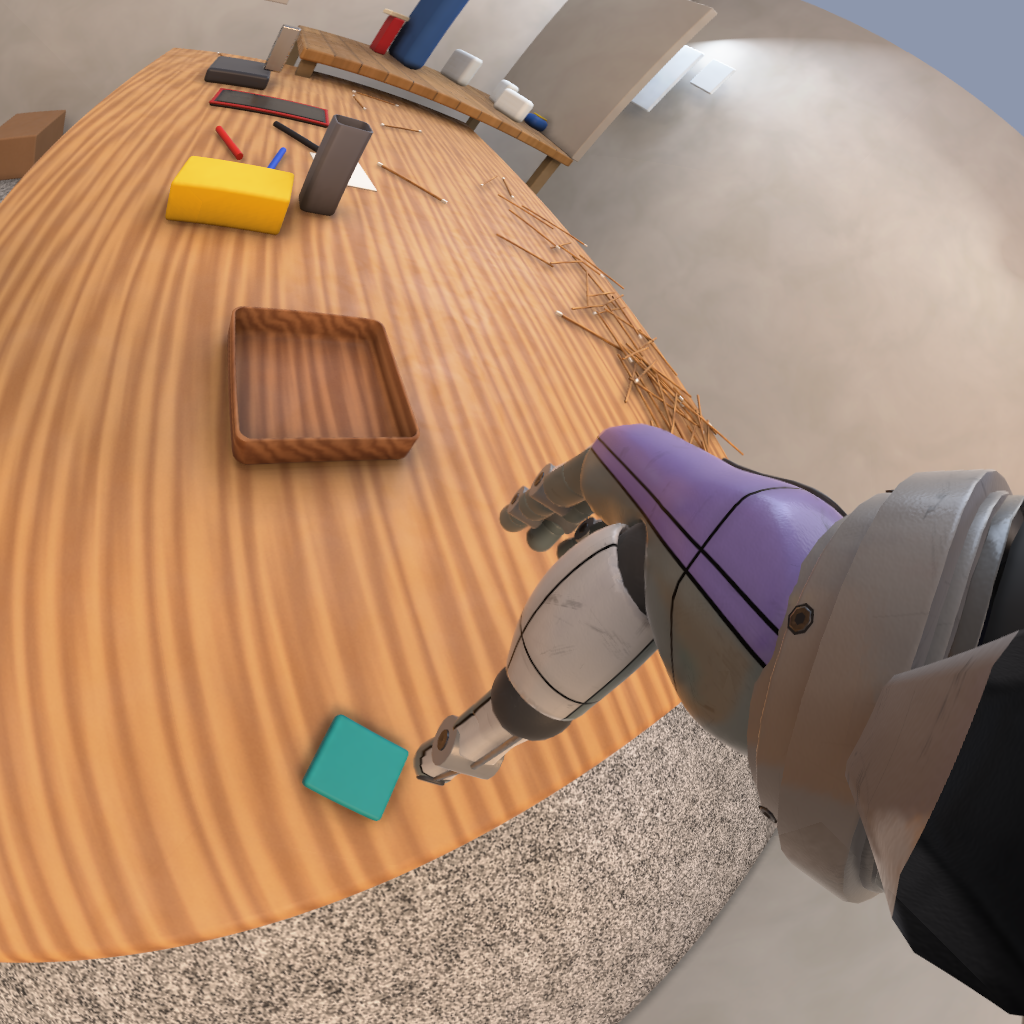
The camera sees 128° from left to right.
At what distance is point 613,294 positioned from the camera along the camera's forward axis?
915 millimetres

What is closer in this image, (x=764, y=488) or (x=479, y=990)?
(x=764, y=488)

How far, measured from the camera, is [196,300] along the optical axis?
0.309 metres

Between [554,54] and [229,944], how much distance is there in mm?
3153

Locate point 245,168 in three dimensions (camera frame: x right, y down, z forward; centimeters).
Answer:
(-30.8, -39.7, 36.0)

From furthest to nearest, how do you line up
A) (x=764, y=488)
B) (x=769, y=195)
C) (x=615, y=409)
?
(x=769, y=195)
(x=615, y=409)
(x=764, y=488)

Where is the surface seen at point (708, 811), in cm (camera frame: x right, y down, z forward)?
(68.6, 104.6, 126.2)

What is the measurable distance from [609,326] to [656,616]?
807mm

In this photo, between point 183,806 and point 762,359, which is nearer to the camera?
point 183,806

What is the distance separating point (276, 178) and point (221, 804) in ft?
1.932

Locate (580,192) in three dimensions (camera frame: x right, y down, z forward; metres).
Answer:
(0.428, -1.998, 2.365)

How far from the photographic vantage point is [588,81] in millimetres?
1272

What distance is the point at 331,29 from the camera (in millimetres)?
1243

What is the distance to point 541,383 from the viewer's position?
53.7cm

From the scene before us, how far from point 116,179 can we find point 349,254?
347mm

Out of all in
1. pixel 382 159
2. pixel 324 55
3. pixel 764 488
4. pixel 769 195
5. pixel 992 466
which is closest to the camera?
pixel 764 488

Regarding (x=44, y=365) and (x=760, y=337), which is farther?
(x=760, y=337)

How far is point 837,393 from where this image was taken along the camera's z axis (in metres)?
1.507

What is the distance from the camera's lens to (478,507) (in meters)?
0.380

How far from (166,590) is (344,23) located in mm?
2782

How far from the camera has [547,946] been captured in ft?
2.516

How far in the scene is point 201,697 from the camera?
195 mm

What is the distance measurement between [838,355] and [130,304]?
2.113 metres
